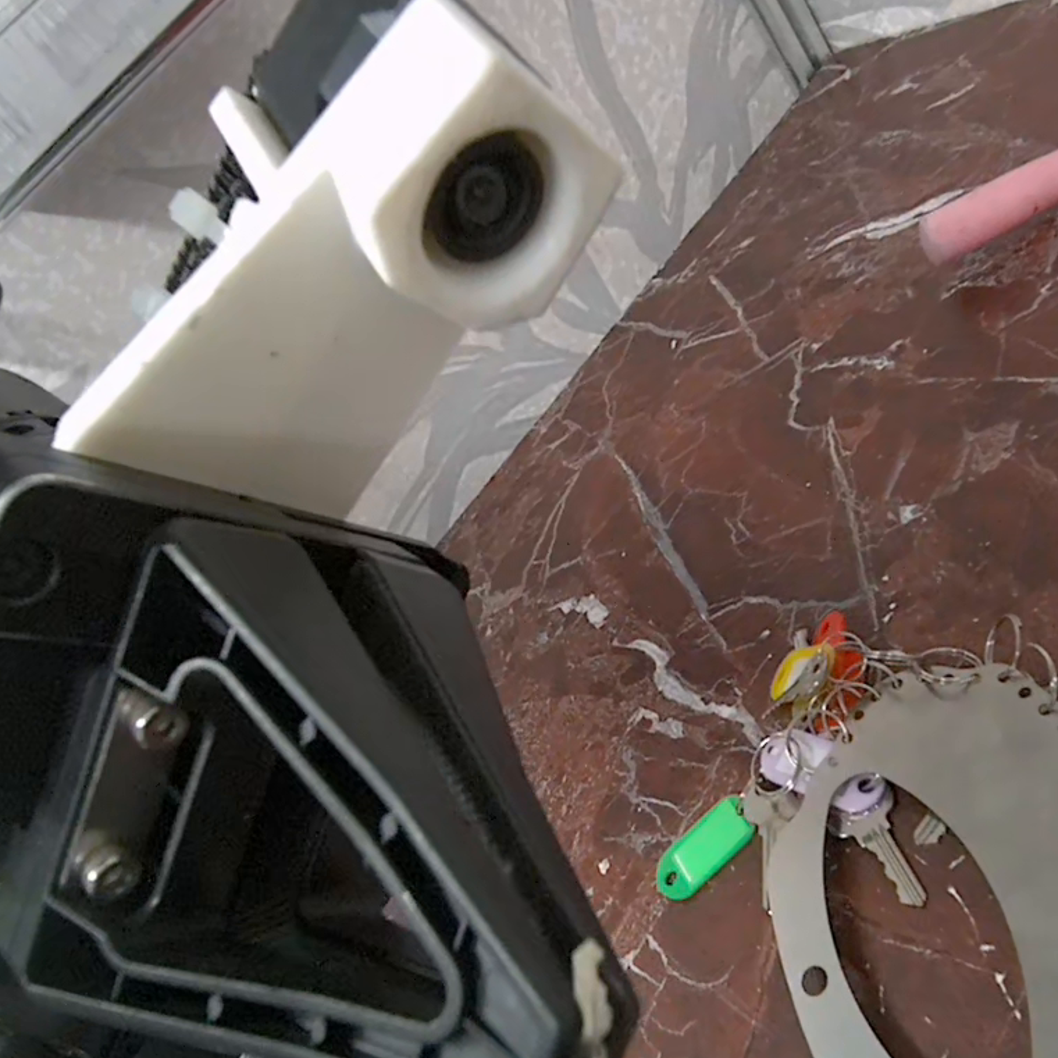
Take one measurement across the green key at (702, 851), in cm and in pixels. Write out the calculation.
True size ≈ 4.5 cm
Opposite edges: (660, 891), (743, 814)
Apparent size = √((743 - 660)² + (891 - 814)²) = 113 px
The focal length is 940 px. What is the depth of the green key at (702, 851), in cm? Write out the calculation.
Distance = focal length × true size / apparent size = 940 × 4.5 / 113 = 37.4 cm
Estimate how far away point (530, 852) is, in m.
0.117
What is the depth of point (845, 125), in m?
0.675
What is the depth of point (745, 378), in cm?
56.1
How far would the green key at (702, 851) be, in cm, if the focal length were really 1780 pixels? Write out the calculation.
Distance = focal length × true size / apparent size = 1780 × 4.5 / 113 = 70.9 cm
